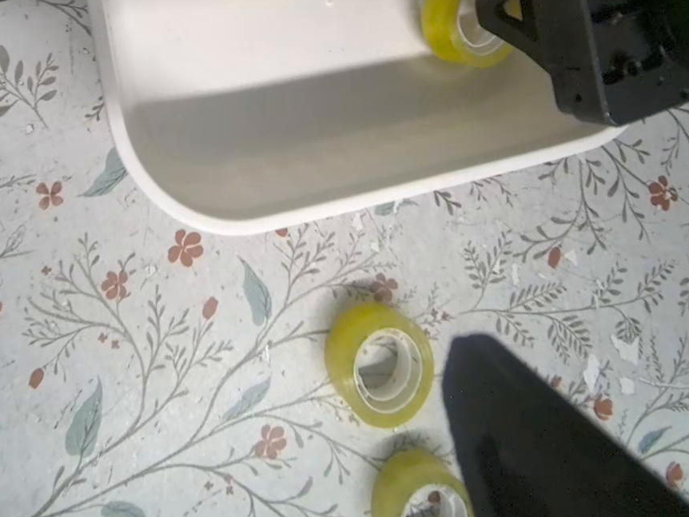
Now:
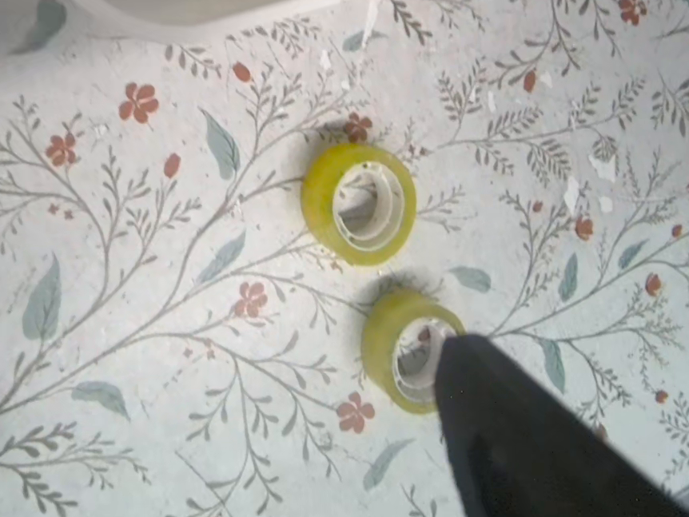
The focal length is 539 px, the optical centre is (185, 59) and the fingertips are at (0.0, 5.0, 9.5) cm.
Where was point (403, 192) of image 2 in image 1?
[422, 360]
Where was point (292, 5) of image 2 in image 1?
[321, 209]
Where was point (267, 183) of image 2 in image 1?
[295, 332]
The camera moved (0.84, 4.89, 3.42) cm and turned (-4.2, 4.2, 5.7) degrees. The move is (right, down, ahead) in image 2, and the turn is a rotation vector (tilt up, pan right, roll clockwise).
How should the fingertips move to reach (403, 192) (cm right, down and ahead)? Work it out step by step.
In image 1: (422, 360)
Lens distortion: small, but non-square pixels can throw off triangulation
Estimated depth ≈ 23.9 cm
Right of the camera ≈ 9.7 cm
Down from the camera ≈ 5.6 cm
From the fingertips = (right, down, depth) − fingertips = (9.7, 5.6, 23.9) − (0.0, 5.0, 9.5) = (9.7, 0.6, 14.4) cm
Would the fingertips close on that exact spot? no
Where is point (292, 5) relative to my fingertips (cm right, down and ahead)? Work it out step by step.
In image 1: (321, 209)
Lens distortion: small, but non-square pixels can throw off triangulation
Estimated depth ≈ 17.5 cm
Right of the camera ≈ 3.5 cm
Down from the camera ≈ -1.6 cm
From the fingertips = (right, down, depth) − fingertips = (3.5, -1.6, 17.5) − (0.0, 5.0, 9.5) = (3.5, -6.6, 8.0) cm
Would the fingertips close on that exact spot? no
